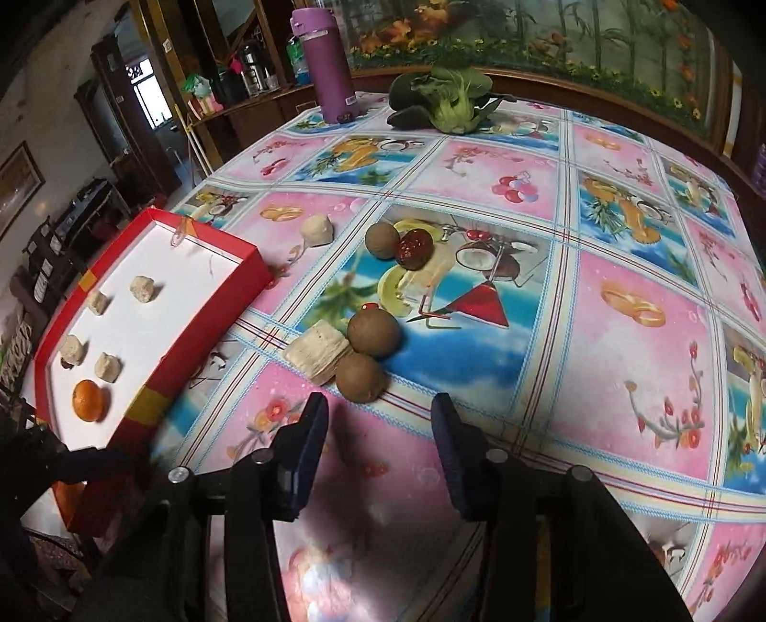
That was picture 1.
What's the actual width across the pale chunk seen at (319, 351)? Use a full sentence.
The breadth of the pale chunk seen at (319, 351) is about 1.0 inches.
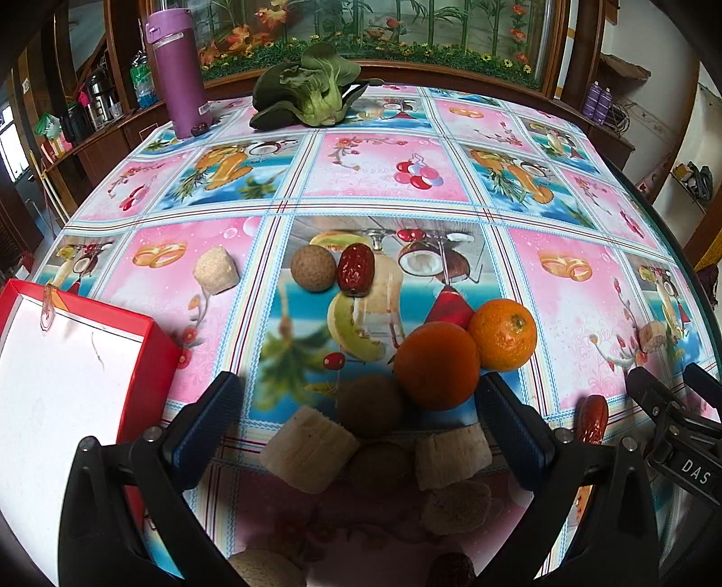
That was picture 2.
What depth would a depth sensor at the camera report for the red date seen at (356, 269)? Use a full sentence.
The estimated depth of the red date seen at (356, 269) from the camera is 5.0 inches.
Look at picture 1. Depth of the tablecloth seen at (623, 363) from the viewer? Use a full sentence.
The distance between the lens and the tablecloth seen at (623, 363) is 4.6 inches.
